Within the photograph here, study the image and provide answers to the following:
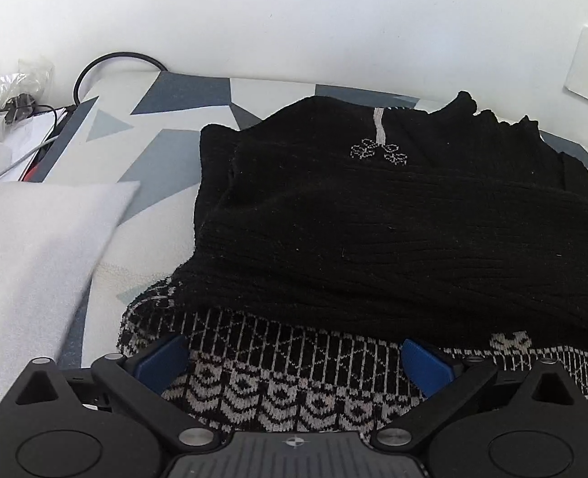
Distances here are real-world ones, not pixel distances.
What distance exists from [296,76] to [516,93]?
25.3 cm

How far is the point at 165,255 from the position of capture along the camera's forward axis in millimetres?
192

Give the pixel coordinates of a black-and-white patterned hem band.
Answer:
(293, 389)

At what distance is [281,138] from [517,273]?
0.178m

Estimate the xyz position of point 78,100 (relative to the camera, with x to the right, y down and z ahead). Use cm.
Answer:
(-27.4, -18.1, 34.3)

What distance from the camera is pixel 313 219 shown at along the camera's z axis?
6.47 inches

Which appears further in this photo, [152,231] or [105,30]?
[105,30]

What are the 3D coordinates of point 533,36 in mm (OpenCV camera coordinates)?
(253, -220, 242)

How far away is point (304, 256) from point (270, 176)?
2.32 inches

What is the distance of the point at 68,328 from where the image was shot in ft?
0.521

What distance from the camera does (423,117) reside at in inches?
10.34

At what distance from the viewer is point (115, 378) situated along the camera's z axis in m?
0.077

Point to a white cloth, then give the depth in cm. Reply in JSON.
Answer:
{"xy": [7, 266], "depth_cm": 18.5}

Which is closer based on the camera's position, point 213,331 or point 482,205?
point 213,331

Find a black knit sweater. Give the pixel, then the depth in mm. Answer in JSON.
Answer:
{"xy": [384, 221], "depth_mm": 166}

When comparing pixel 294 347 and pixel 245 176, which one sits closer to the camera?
pixel 294 347

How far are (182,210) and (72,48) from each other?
32.6cm

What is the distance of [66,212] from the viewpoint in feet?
0.718

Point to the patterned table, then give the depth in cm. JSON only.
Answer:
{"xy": [166, 162], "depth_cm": 25.1}

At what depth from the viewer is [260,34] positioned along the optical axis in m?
0.308

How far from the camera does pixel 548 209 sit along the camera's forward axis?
176mm
